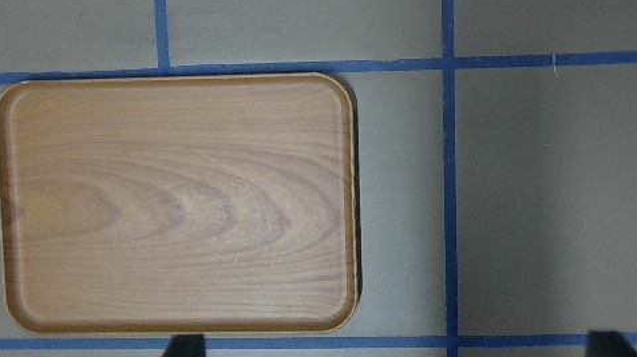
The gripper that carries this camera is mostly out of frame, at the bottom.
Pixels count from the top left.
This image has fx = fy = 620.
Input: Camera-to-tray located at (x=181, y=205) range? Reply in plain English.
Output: 537 mm, roughly.
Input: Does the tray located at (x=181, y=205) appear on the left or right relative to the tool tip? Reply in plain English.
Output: left
